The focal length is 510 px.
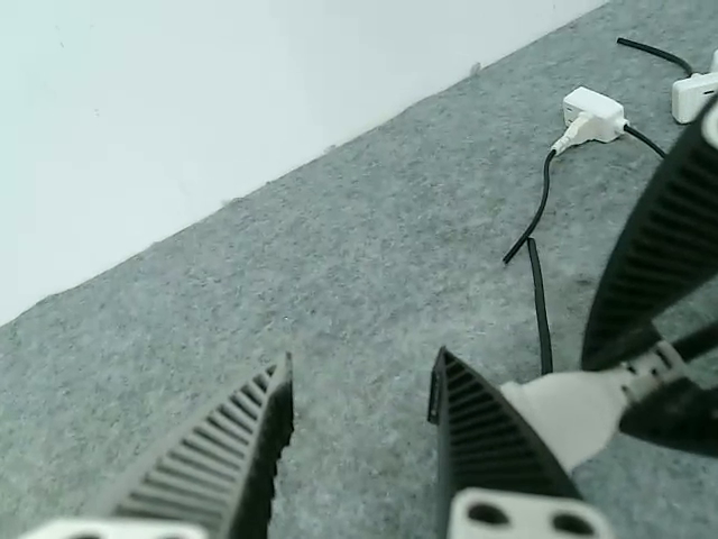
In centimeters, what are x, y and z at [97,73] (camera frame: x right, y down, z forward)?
(-20.5, -15.5, 40.1)

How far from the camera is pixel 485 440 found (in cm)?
9.1

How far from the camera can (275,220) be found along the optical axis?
0.432m

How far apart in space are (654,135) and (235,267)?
0.317m

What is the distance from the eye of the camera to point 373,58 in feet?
1.657

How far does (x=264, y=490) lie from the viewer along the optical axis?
92 millimetres

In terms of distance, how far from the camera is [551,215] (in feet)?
1.060

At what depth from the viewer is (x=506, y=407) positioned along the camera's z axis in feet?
0.327

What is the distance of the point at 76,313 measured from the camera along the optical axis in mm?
445

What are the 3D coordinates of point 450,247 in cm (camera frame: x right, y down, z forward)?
(6.2, -1.5, 33.6)

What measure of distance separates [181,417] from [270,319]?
8.4 centimetres

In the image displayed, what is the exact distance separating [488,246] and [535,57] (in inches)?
9.09

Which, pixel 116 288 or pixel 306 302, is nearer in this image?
pixel 306 302

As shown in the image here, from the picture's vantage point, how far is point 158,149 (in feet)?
1.478

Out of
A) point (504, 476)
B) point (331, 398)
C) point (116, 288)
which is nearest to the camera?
point (504, 476)

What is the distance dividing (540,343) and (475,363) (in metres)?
0.035

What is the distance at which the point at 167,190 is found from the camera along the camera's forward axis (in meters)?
0.470

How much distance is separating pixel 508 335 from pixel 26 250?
1.323 feet

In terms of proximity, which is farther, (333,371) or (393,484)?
(333,371)

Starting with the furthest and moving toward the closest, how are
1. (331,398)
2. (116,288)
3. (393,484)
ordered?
(116,288), (331,398), (393,484)

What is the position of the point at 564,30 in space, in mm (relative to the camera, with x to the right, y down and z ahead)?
(192, -220, 468)

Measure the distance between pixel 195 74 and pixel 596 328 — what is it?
41.6 cm

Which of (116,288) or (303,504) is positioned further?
(116,288)
